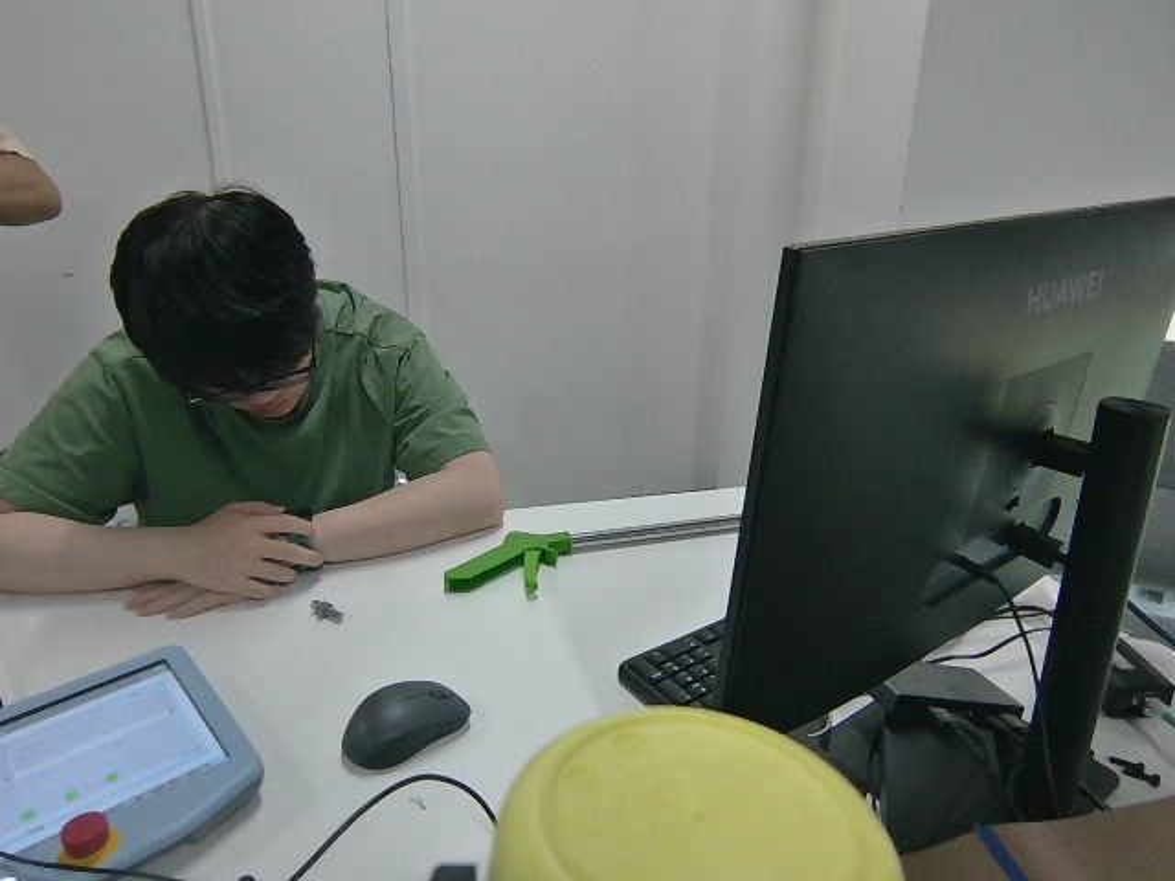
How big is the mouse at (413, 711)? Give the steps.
Actual size ≈ 9.9 cm
Opposite edges: (344, 751), (451, 690)
Size in pixels = √((451 - 344)² + (751 - 690)²) = 123 px
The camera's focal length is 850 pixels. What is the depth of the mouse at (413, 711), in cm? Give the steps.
Distance = focal length × actual size / size in pixels = 850 × 9.9 / 123 = 68.4 cm
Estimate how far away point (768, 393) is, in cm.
41.9
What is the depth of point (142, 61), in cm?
186.9
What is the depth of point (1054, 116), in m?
1.71
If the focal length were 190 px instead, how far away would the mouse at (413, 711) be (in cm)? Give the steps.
Distance = focal length × actual size / size in pixels = 190 × 9.9 / 123 = 15.3 cm
